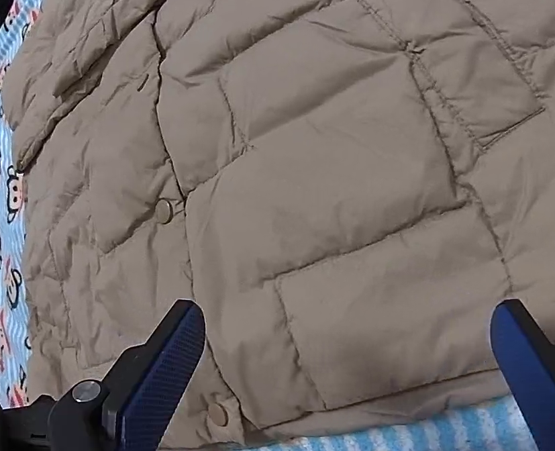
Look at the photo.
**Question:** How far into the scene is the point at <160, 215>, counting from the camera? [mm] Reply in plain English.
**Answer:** 253 millimetres.

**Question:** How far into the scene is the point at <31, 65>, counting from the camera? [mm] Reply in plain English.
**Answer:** 403 millimetres.

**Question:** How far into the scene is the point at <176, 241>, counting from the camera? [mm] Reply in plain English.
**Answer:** 239 millimetres.

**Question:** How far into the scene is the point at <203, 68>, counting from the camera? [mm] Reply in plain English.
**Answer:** 232 millimetres.

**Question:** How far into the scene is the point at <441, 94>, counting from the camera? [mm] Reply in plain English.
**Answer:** 165 millimetres.

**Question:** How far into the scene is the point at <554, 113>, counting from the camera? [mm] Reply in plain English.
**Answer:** 142 millimetres.

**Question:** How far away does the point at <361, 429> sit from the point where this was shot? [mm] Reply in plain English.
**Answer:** Its depth is about 183 millimetres.

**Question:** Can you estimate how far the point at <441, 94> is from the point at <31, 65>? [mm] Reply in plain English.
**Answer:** The distance is about 459 millimetres.

